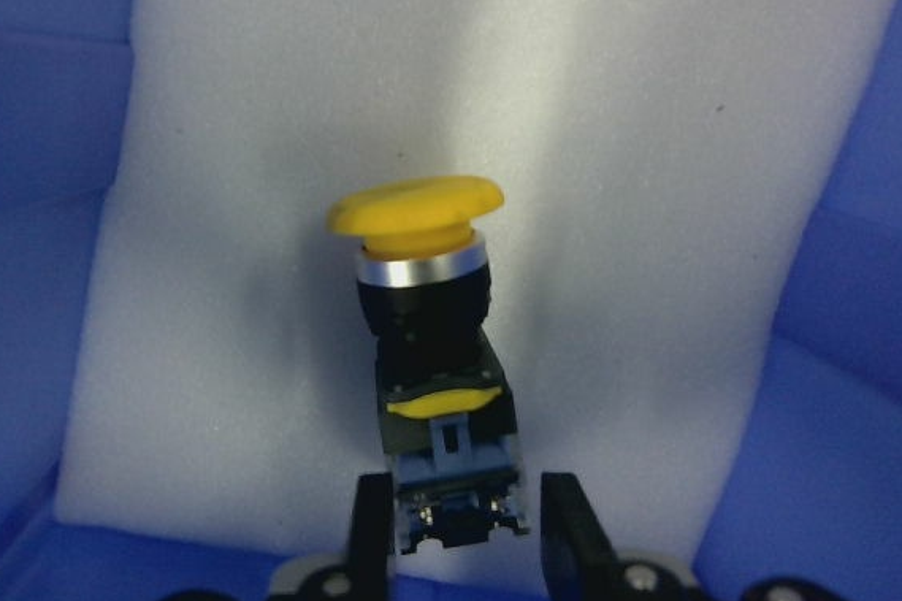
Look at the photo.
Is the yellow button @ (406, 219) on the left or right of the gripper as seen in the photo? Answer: Left
